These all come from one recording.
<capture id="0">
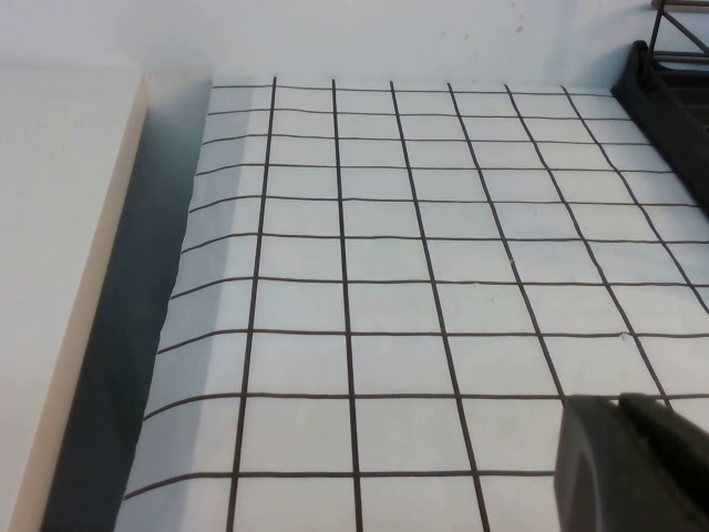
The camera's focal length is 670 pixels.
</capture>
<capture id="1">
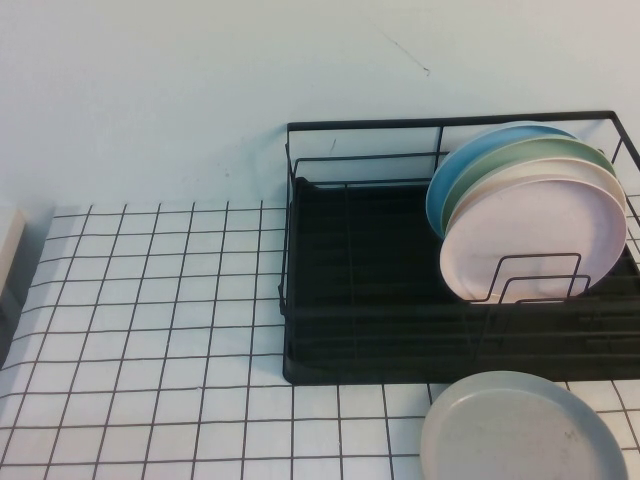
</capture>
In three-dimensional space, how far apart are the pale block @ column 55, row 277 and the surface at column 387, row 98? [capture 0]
Somewhere around 33 cm.
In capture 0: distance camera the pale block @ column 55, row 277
It's about 38 cm away.
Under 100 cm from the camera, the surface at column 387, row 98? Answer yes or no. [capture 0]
Yes
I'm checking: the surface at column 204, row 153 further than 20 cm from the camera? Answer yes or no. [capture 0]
Yes
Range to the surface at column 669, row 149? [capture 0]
About 54 cm.
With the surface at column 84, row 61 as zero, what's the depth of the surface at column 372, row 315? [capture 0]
-18 cm, approximately.
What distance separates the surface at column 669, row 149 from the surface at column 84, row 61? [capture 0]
~49 cm
